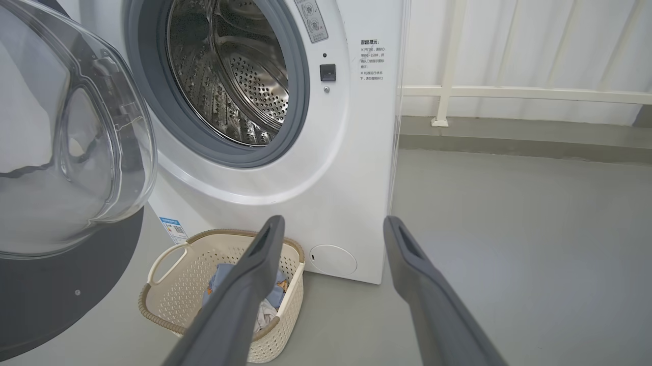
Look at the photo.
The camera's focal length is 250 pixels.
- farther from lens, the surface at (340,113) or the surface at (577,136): surface at (577,136)
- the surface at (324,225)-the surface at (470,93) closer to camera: surface at (324,225)
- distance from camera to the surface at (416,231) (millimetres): 681
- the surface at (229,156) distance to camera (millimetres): 467
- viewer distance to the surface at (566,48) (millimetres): 831
